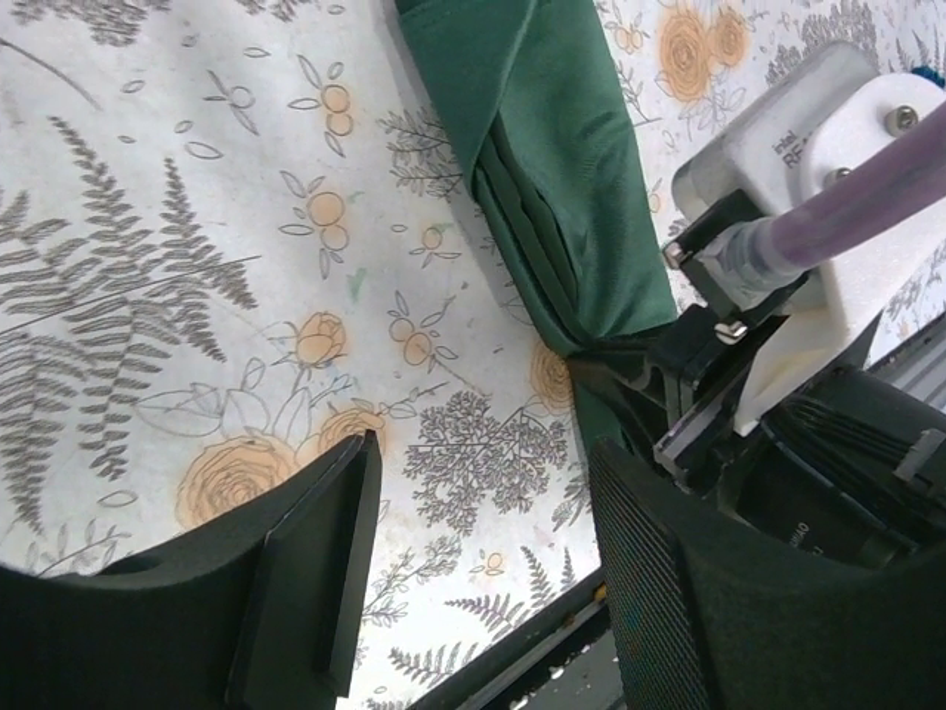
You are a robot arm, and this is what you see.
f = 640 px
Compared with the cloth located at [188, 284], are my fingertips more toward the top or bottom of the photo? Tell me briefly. The fingertips are closer to the bottom edge than the cloth located at [188, 284].
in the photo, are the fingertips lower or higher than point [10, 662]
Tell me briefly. The fingertips are higher in the photo.
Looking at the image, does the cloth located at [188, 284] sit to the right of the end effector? no
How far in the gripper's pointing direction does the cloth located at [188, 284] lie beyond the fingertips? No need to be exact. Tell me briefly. Still 6 centimeters.
